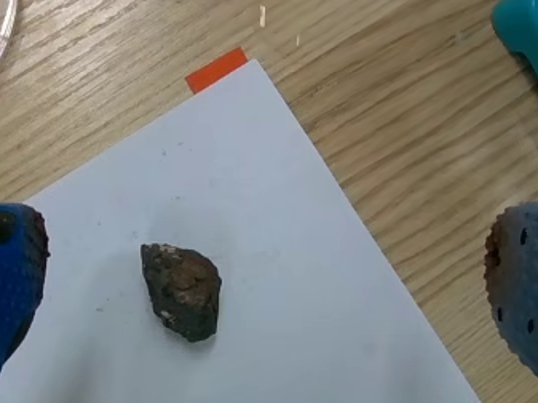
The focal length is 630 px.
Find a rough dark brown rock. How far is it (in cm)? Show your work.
Position in the image: (182, 277)
Edges: (181, 248), (181, 335)
Apparent size = 335 - 248 = 87 px
True size ≈ 2.4 cm
Distance from the camera = focal length · true size / apparent size = 630 · 2.4 / 87 = 17.4 cm
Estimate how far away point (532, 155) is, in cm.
19.5
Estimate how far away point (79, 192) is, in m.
0.18
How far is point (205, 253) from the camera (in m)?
0.18
